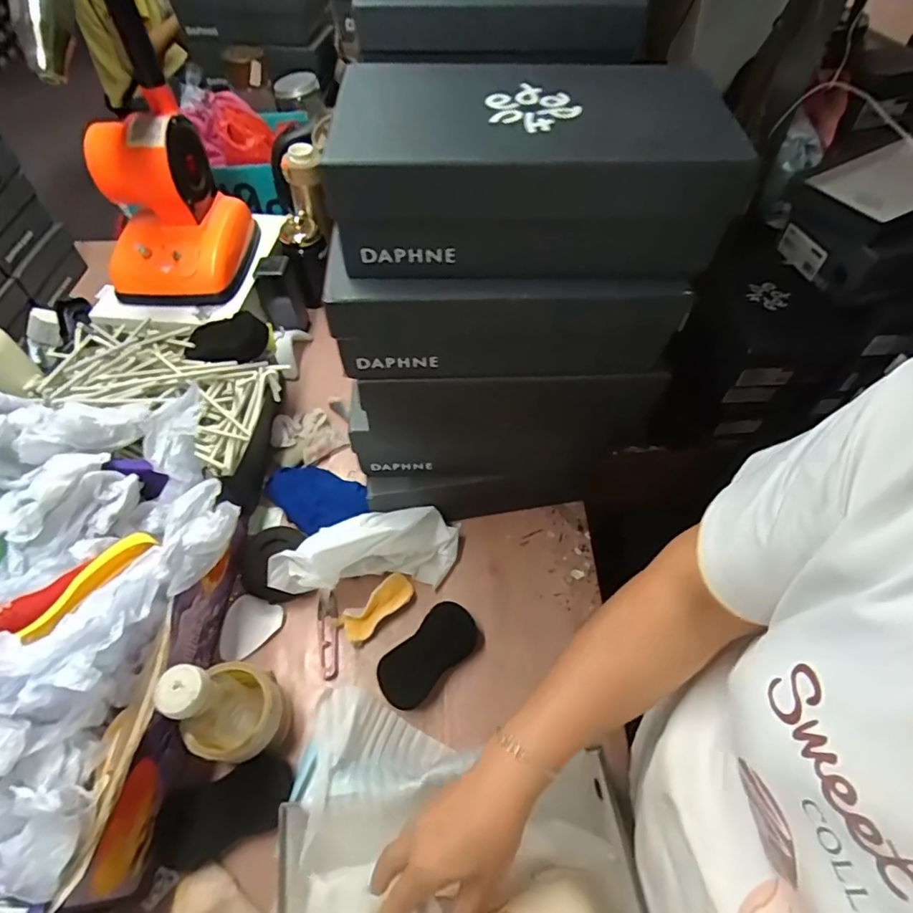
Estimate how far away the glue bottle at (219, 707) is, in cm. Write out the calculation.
Edges: (154, 707), (285, 707)
Physical size ~ 12.7 cm
Apparent size = 285 - 154 = 131 px
Focal length ~ 530 px
Distance from the camera = focal length * physical size / apparent size = 530 * 12.7 / 131 = 51.4 cm
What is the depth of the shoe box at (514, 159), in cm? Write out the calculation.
Edges: (321, 164), (759, 170)
Physical size ~ 36.4 cm
Apparent size = sqrt((759 - 321)**2 + (170 - 164)**2) = 438 px
Distance from the camera = focal length * physical size / apparent size = 530 * 36.4 / 438 = 44.0 cm
